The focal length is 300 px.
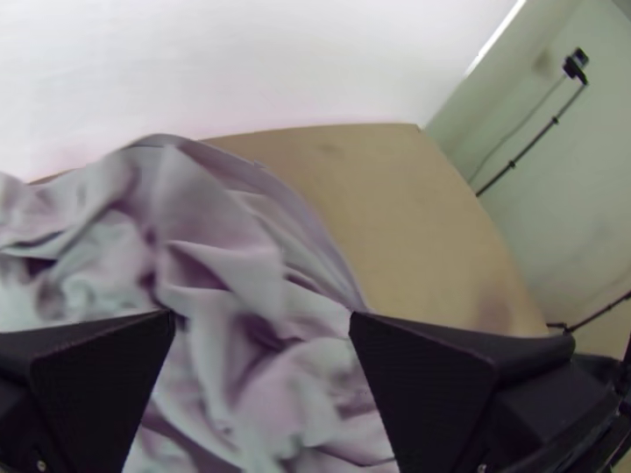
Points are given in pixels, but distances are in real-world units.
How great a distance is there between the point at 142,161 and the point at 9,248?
4.19 inches

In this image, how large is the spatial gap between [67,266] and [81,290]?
0.055 feet

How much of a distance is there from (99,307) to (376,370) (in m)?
0.153

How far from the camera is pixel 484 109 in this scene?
1248mm

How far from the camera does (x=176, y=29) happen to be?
172 mm

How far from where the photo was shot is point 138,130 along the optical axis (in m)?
0.222

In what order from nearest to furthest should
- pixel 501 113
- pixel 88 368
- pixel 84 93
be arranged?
pixel 88 368
pixel 84 93
pixel 501 113

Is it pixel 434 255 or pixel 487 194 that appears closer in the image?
pixel 434 255

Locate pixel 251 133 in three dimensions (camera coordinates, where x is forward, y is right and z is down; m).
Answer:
(0.305, -0.066, -0.110)

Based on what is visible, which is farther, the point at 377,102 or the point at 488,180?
the point at 488,180

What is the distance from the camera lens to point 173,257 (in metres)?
0.147

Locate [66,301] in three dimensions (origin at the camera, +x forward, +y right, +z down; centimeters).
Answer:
(13.0, -14.4, 3.9)

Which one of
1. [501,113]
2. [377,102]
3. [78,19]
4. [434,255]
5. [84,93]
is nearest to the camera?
[78,19]

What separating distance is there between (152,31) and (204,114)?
110 millimetres

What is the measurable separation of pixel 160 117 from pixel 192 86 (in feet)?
0.133

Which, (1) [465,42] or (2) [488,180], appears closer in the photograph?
(1) [465,42]

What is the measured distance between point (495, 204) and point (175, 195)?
154.1 centimetres

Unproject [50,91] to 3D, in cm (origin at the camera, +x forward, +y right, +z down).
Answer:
(13.3, -18.1, -10.7)

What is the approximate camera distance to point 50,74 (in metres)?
0.124

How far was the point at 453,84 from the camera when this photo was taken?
63.3cm

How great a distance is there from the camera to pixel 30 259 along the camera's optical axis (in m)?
0.115

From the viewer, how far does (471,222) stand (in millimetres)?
459

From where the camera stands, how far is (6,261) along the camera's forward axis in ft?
0.333
